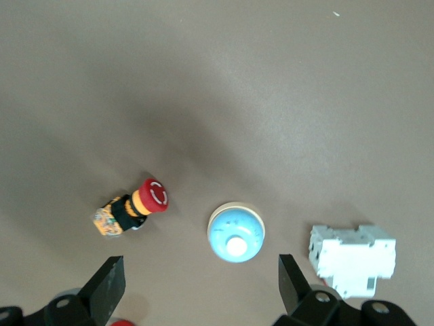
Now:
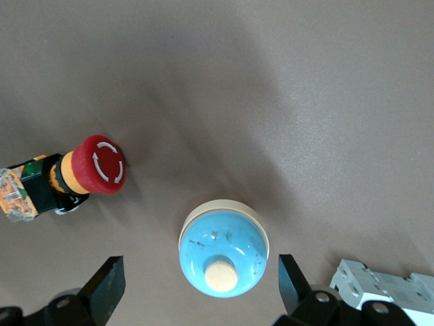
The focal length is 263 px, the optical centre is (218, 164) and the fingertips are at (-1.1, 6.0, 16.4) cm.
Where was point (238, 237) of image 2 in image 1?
[242, 221]
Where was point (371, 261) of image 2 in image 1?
[331, 223]
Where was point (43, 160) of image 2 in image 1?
[121, 199]
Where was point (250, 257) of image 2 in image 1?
[252, 231]
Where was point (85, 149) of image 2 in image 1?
[145, 188]
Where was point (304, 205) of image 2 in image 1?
[280, 195]
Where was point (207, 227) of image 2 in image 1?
[224, 219]
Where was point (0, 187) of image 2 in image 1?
[98, 220]
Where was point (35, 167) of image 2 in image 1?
[117, 204]
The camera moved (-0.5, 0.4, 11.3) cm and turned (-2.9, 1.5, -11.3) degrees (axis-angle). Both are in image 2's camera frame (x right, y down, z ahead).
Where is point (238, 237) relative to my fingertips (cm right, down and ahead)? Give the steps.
In image 1: (242, 221)
Lens distortion: small
With the camera's turn undone = (242, 221) rotated by (2.9, -1.5, 11.3) degrees = (225, 210)
Parallax in y = 210 - 237 = -27 px
Pixels from centre = 210 - 164 = 46 px
Depth = (focal length · move down - pixels from centre · move ahead) / parallax = (263 · 0.4 - 46 · 11.3) / (-27) = (105.2 - 519.8) / (-27) = -414.6 / (-27) = 15.4 cm
Right of the camera = (x - centre x) · depth / focal length = (238 - 218) · 15.4 / 263 = 1.2 cm
Down from the camera = (y - centre y) · depth / focal length = (237 - 164) · 15.4 / 263 = 4.3 cm
From the fingertips = (right, down, depth) - fingertips = (1.2, 4.3, 15.4) - (-1.1, 6.0, 16.4) = (2.3, -1.7, -1.0) cm
Would closing now pinch that exact spot? maybe
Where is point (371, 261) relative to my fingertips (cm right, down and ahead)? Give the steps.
In image 1: (331, 223)
Lens distortion: small
With the camera's turn undone = (331, 223) rotated by (2.9, -1.5, 11.3) degrees = (310, 228)
Parallax in x = 310 - 371 = -61 px
Pixels from centre = 310 - 218 = 92 px
Depth = (focal length · move right - pixels from centre · move ahead) / parallax = (263 · (-0.5) - 92 · 11.3) / (-61) = (-131.5 - 1039.6) / (-61) = -1171.1 / (-61) = 19.2 cm
Right of the camera ≈ 11.3 cm
Down from the camera ≈ 7.2 cm
From the fingertips = (right, down, depth) - fingertips = (11.3, 7.2, 19.2) - (-1.1, 6.0, 16.4) = (12.4, 1.2, 2.8) cm
Would closing now pinch that exact spot? no
